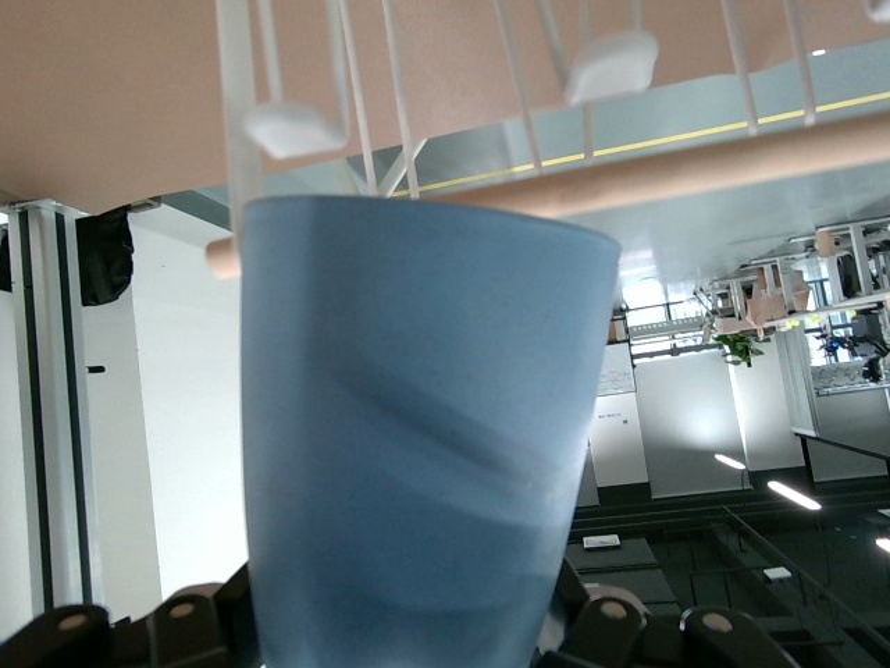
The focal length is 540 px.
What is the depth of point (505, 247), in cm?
8.1
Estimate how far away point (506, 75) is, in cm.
39.8
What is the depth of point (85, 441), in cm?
52.7
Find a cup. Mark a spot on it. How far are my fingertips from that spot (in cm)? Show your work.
Where the fingertips would meet: pixel (415, 544), depth ≈ 16.4 cm
Cup: pixel (424, 337), depth ≈ 8.2 cm
Ahead = object depth - fingertip depth = 8.2 - 16.4 = -8.2 cm
Right of the fingertips ≈ 0.7 cm
Down from the fingertips ≈ -6.3 cm
Distance = √(ahead² + right² + down²) = √((-8.2)² + 0.7² + (-6.3)²) = 10.4 cm
